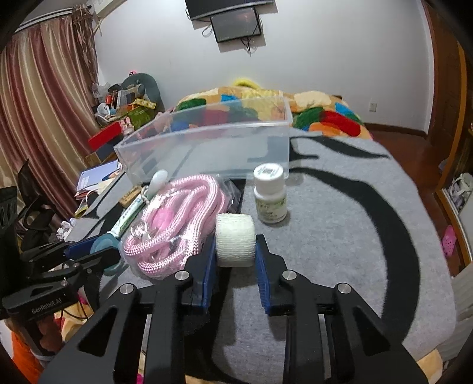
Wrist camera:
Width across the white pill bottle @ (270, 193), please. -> approximately 2.7 centimetres
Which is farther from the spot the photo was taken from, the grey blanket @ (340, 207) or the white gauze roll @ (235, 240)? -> the grey blanket
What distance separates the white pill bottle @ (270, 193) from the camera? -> approximately 14.6 centimetres
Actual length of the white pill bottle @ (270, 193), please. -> approximately 5.5 centimetres
